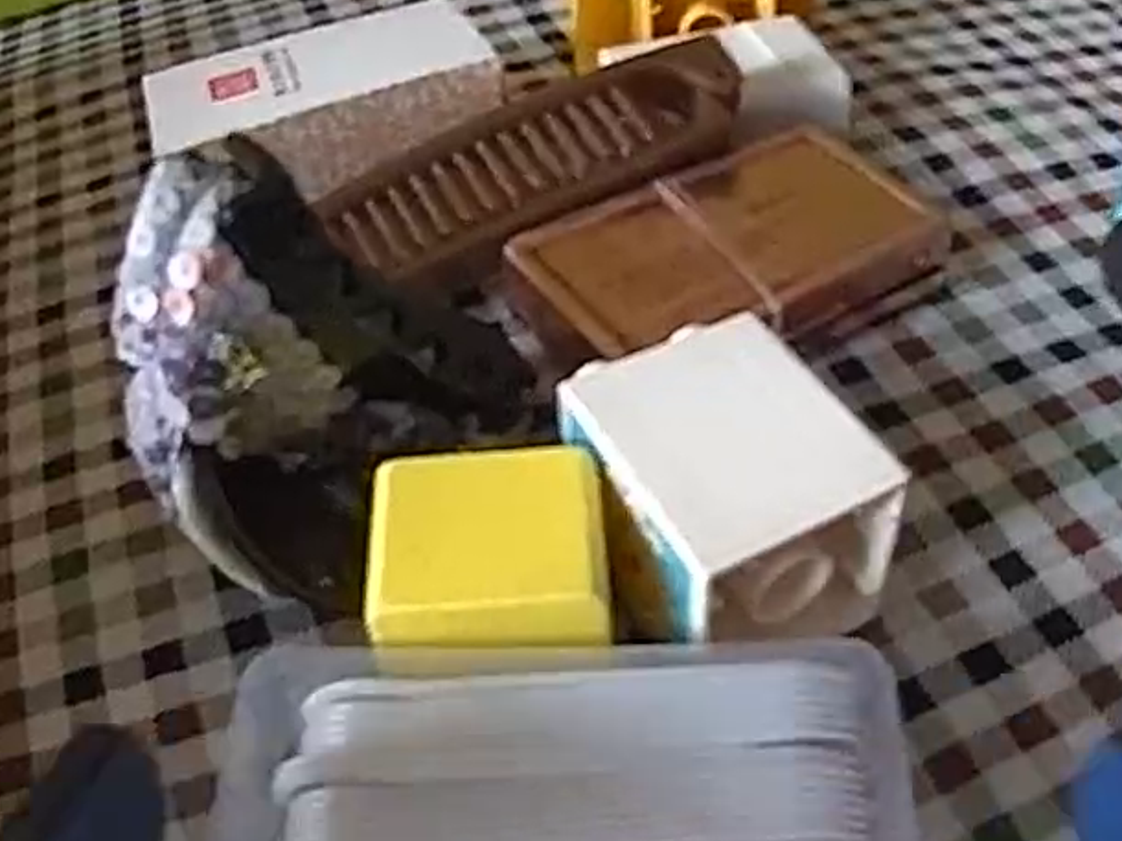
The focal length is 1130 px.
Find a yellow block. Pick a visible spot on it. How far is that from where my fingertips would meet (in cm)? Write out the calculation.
Where the fingertips would meet: at (612, 712), depth ≈ 13.1 cm
Yellow block: at (488, 545), depth ≈ 13.8 cm
Forward = object depth - fingertip depth = 13.8 - 13.1 = 0.7 cm
Right of the fingertips ≈ -1.5 cm
Down from the fingertips ≈ -1.9 cm
Total distance = √(forward² + right² + down²) = √(0.7² + (-1.5)² + (-1.9)²) = 2.5 cm
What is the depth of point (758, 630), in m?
0.14
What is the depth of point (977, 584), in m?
0.17
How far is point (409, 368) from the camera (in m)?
0.15
